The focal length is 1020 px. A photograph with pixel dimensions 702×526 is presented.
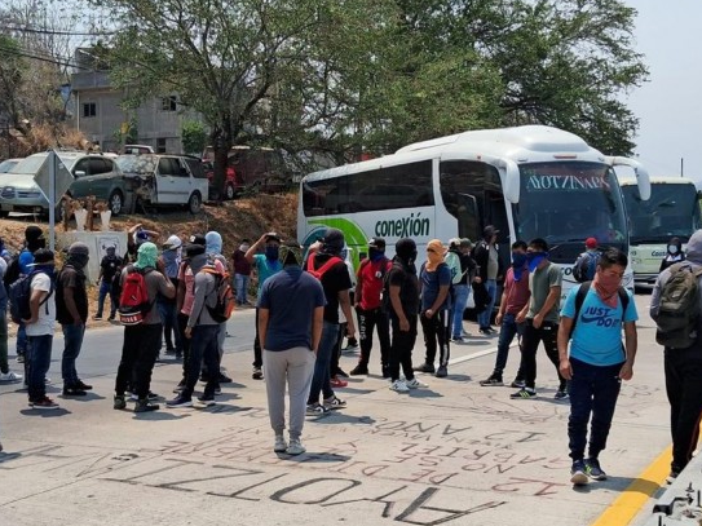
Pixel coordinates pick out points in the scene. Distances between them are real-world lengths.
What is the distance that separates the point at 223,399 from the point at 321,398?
113 cm

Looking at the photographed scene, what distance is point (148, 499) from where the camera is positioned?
22.8 ft

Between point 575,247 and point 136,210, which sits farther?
point 136,210

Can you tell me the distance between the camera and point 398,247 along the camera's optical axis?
11.7m

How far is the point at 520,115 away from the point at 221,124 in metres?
18.0

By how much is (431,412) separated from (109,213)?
16.2 metres

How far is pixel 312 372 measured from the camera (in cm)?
844

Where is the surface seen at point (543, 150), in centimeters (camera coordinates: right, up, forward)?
(384, 224, 2071)

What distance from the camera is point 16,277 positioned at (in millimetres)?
13143

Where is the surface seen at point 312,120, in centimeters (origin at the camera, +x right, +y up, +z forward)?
(-118, 429, 3100)

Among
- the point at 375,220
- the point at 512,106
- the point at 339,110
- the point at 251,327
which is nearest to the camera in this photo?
the point at 251,327

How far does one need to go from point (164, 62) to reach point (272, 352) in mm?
22241

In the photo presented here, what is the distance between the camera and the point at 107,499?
693 cm

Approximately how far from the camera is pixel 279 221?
1340 inches

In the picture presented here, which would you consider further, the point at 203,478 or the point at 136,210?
the point at 136,210

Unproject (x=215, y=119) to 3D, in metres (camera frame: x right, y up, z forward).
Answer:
(-4.01, 4.24, 30.19)

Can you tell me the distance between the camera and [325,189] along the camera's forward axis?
2932cm

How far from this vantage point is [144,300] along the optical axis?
10279 mm

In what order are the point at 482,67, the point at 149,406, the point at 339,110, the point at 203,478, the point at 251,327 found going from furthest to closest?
the point at 482,67 > the point at 339,110 > the point at 251,327 > the point at 149,406 > the point at 203,478

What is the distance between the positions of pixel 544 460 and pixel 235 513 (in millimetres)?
2837

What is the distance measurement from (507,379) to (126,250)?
13986mm

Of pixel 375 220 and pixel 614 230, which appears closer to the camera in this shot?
pixel 614 230

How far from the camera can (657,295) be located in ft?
24.7
